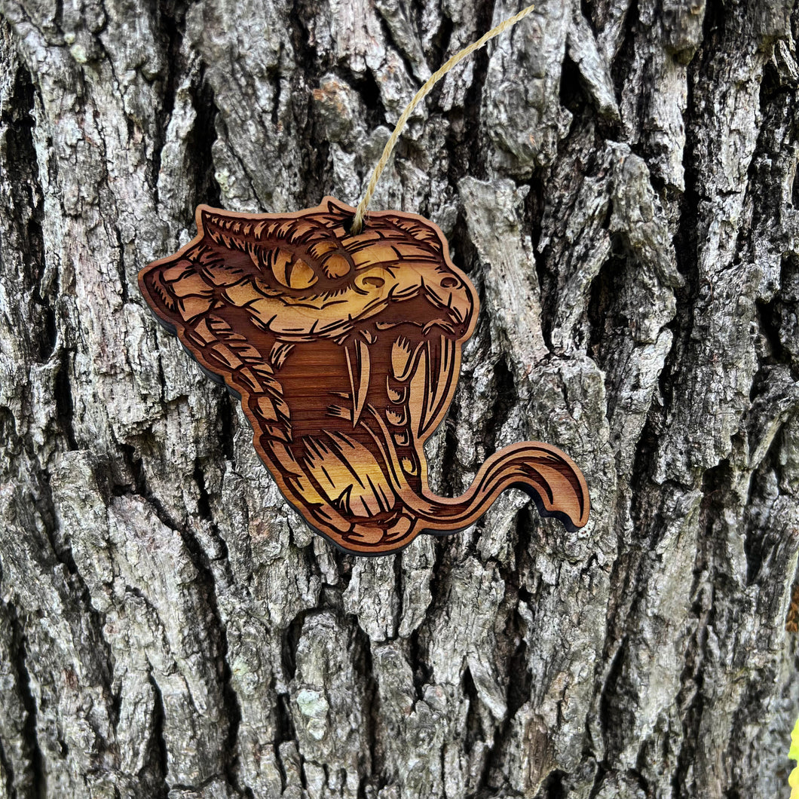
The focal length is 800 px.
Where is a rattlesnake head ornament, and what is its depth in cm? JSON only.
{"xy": [347, 367], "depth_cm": 15.5}
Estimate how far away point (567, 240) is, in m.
0.172
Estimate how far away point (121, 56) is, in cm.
16.2
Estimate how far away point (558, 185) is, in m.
0.172
